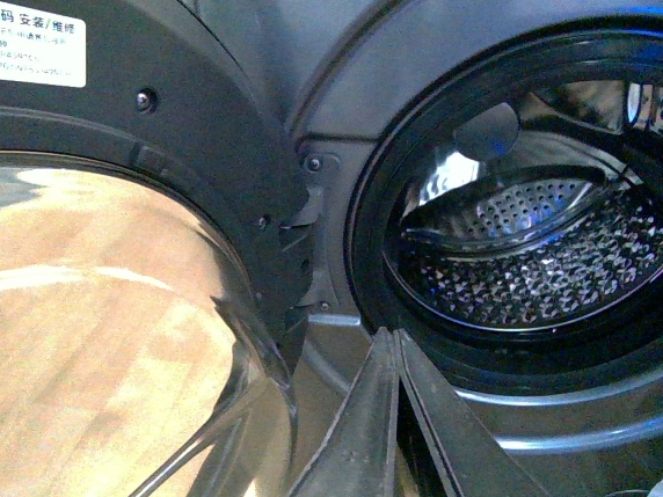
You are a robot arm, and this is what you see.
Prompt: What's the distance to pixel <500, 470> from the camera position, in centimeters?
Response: The camera is 6.2 cm from pixel <500, 470>.

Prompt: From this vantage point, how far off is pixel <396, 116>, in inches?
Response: The camera is 13.1 in from pixel <396, 116>.

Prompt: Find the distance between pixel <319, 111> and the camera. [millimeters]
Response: 331 mm from the camera.

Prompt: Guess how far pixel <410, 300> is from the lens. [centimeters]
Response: The depth is 52.8 cm.

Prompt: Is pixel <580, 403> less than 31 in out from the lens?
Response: Yes

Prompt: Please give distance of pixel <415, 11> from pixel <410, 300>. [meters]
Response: Roughly 0.319 m in a straight line.

